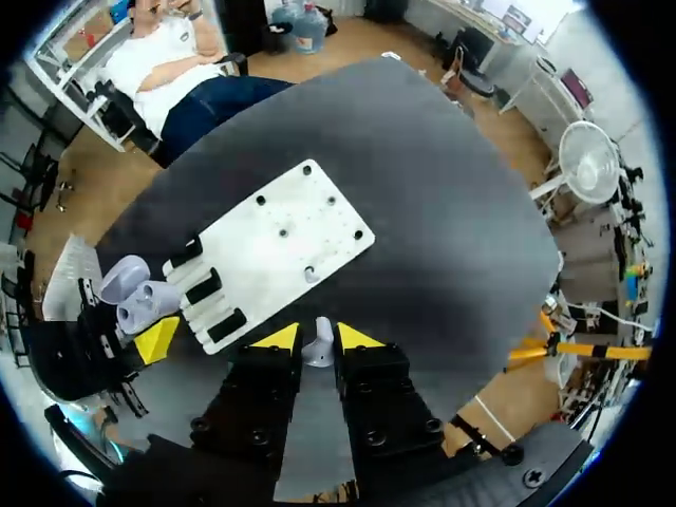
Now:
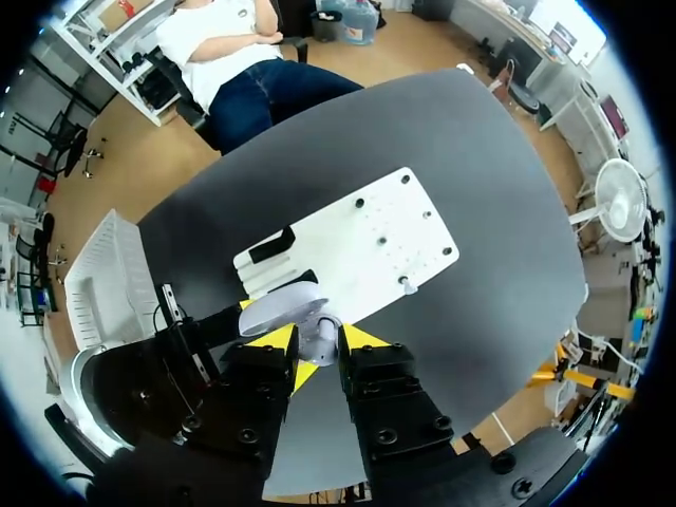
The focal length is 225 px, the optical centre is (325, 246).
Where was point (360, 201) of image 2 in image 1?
[261, 198]
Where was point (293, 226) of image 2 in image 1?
[203, 232]
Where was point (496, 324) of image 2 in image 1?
[440, 310]
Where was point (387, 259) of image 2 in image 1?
[291, 251]
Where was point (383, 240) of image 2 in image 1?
[284, 232]
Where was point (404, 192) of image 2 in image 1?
[305, 183]
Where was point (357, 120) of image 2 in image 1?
[265, 124]
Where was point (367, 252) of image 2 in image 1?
[270, 247]
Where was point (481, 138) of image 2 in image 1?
[400, 117]
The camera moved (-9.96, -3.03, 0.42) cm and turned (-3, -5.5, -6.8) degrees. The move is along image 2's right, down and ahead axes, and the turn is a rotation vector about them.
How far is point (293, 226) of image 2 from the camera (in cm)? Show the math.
Match in image 1: (203, 232)
Lens distortion: too large to triangulate
Depth: about 30.8 cm
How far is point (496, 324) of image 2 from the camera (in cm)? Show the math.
Match in image 1: (440, 310)
Lens distortion: too large to triangulate
Depth: about 27.5 cm
